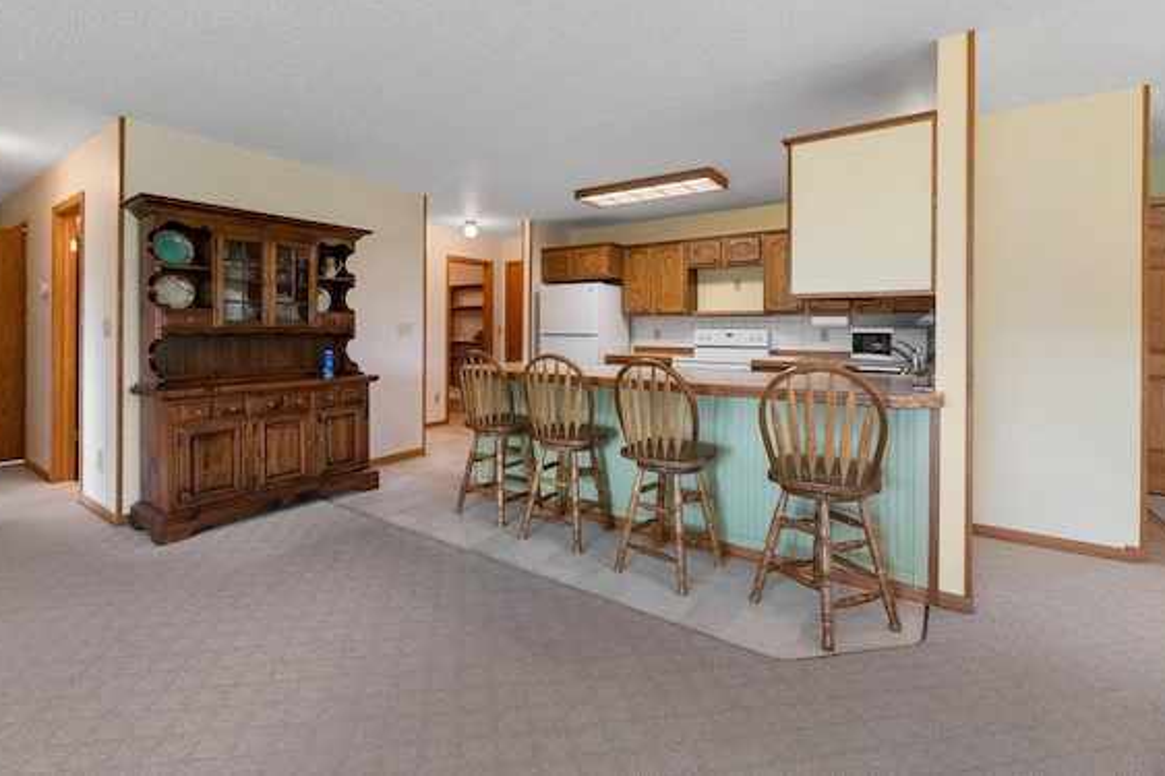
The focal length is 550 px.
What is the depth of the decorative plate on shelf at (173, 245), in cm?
323.8
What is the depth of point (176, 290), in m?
3.244
